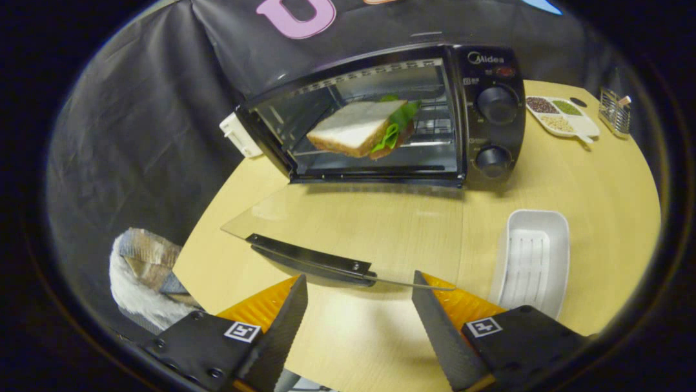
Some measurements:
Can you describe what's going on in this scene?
A black Midea toaster oven stands on a light wooden table with its glass door open and a sandwich with green leaves inside. A white tray and a divided dish of small foods are also on the table, with dark fabric behind. Two gripper fingers with black and orange parts reach in from the bottom of the view.
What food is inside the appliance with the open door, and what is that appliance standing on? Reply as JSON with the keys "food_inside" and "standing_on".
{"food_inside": "sandwich", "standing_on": "light wooden table"}
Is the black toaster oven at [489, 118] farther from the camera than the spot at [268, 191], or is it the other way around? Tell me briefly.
The spot at [268, 191] is the farther one.
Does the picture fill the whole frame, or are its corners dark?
The corners are dark.
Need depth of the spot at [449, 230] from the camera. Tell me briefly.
It's 22.2 cm away.
